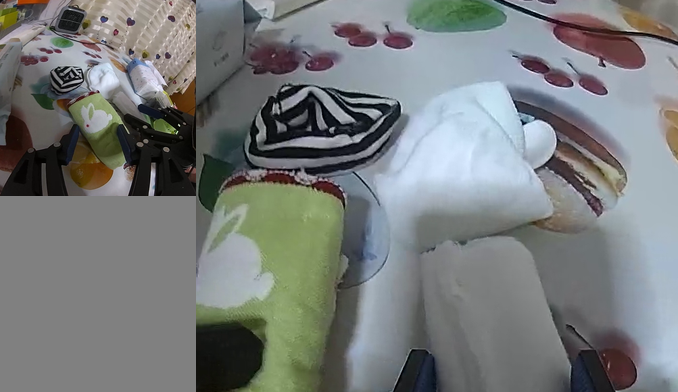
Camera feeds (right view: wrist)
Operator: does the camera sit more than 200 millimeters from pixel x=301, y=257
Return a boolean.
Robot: false
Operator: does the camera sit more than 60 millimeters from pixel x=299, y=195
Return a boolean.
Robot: true
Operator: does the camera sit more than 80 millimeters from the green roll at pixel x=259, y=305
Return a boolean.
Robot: true
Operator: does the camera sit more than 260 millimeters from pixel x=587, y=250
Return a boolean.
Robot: false
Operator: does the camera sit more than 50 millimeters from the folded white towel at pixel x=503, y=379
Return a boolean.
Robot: true
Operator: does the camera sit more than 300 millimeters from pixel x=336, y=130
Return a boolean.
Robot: false
